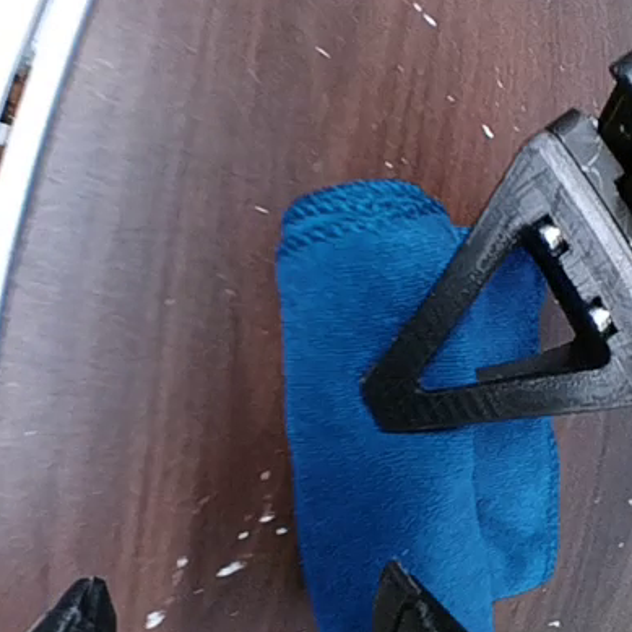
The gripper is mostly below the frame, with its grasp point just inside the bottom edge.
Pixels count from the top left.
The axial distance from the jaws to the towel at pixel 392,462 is 1.8 inches.
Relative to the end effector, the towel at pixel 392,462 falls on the right.
